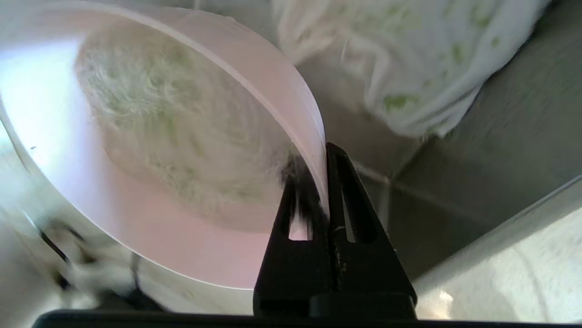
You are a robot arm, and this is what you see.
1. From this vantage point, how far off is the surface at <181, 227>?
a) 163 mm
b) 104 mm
a
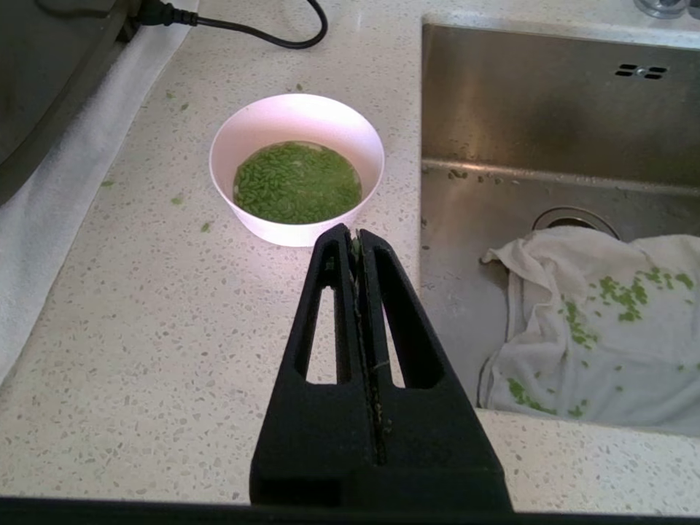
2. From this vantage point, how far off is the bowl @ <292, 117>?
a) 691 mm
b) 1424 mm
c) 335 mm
c
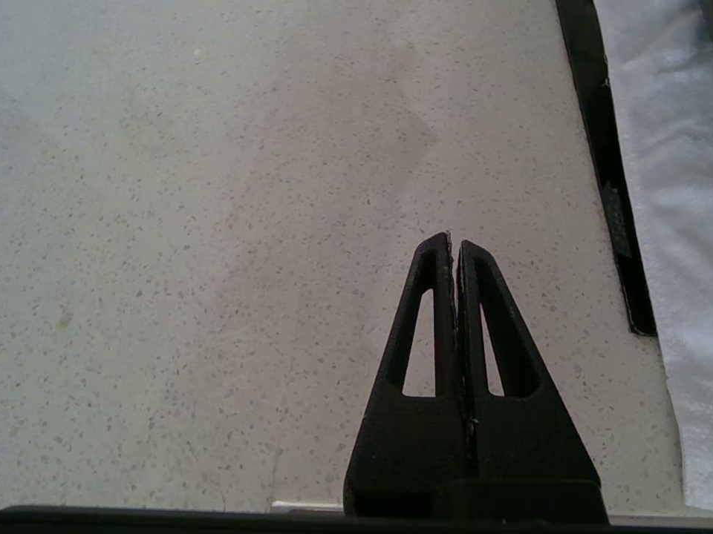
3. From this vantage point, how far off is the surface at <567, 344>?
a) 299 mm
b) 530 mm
a
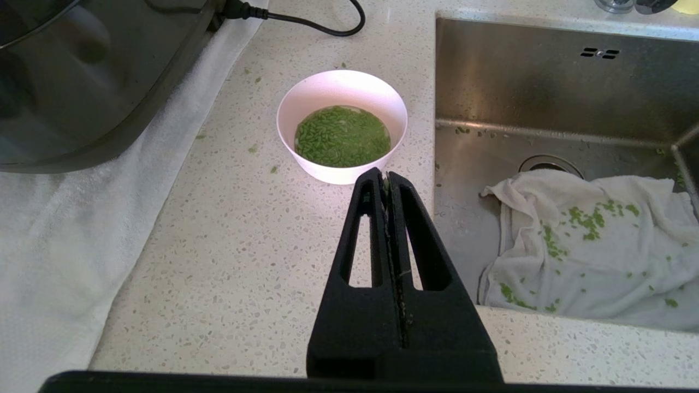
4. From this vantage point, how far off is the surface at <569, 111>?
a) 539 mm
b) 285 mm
a
